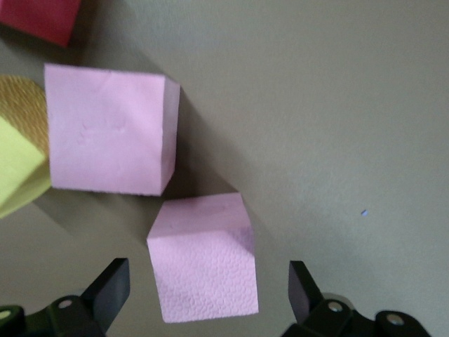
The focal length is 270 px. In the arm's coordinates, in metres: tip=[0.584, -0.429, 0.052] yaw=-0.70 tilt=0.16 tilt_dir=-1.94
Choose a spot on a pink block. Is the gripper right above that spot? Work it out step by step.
Pink block: pixel (204, 256)
Going straight down, the gripper lands at: (209, 274)
Error right in the picture ≈ -0.003 m
Error up in the picture ≈ 0.017 m
Picture right, in the arm's axes = (cos(yaw), sin(yaw)) = (cos(-0.70), sin(-0.70)) = (0.765, -0.644)
Picture up, in the arm's axes = (-sin(yaw), cos(yaw)) = (0.644, 0.765)
Move = error right × picture right + error up × picture up = -0.003 × (0.765, -0.644) + 0.017 × (0.644, 0.765) = (0.009, 0.015) m
Goal = tip + move = (0.584, -0.429) + (0.009, 0.015) = (0.593, -0.414) m
Distance to move = √(0.009² + 0.015²) = 0.017 m
Lined up (within 0.02 m)? 0.017 < 0.02, so yes
